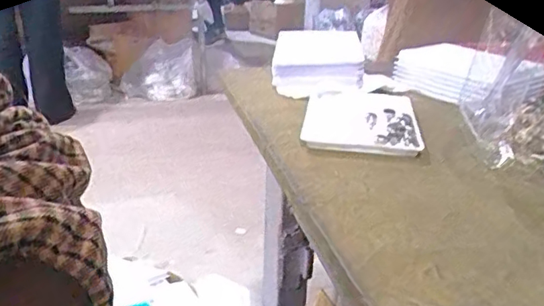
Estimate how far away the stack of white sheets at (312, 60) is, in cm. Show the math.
Edges: (271, 64), (363, 64)
Actual span: about 9.7 cm
Apparent span = 363 - 271 = 92 px
Focal length: about 540 px
Depth = focal length * actual span / apparent span = 540 * 9.7 / 92 = 56.9 cm
